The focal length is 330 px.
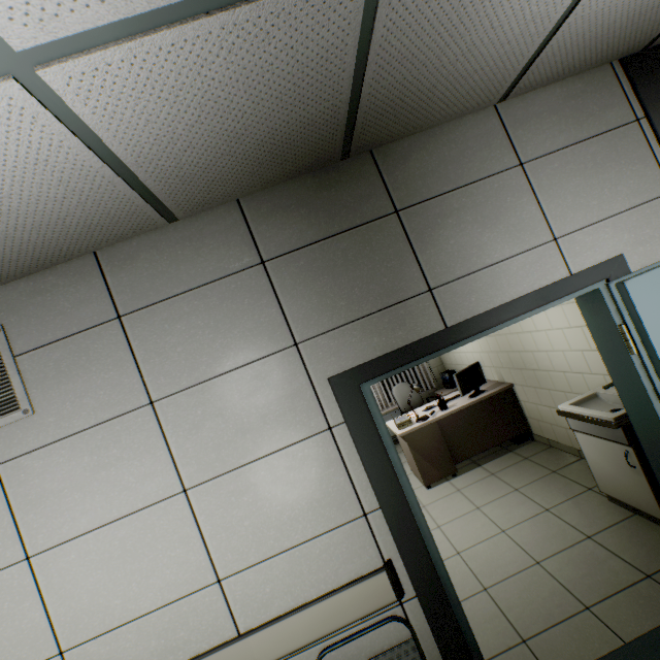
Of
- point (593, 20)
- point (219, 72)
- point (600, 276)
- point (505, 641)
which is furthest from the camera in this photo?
point (505, 641)

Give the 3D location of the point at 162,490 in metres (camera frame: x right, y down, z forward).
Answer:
(-0.87, 0.83, 1.71)

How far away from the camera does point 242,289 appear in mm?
1808

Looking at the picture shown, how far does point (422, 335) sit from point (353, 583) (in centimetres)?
133

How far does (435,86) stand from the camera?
156cm

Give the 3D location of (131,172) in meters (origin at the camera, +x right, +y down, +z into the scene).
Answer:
(-0.80, -0.64, 1.34)

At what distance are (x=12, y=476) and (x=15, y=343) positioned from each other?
2.21ft

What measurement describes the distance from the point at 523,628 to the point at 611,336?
6.92 feet

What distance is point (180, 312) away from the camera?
1.78 m

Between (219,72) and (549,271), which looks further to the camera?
(549,271)

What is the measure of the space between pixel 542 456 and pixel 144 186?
504 cm

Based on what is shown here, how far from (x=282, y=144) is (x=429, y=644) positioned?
8.57 ft

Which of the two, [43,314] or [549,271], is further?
[549,271]

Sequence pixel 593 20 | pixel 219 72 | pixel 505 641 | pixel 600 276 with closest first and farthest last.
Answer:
1. pixel 219 72
2. pixel 593 20
3. pixel 600 276
4. pixel 505 641

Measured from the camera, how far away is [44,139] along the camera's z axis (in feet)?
3.41

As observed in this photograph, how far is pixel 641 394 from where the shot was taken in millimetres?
1933

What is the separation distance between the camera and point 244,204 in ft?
6.05

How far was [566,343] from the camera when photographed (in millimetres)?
3436

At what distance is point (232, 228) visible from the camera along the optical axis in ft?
6.00

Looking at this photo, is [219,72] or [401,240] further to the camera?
[401,240]

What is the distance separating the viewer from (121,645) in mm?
1641

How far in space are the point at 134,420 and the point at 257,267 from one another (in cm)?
103

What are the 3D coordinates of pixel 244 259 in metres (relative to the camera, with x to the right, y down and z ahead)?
(-0.47, -0.39, 1.82)
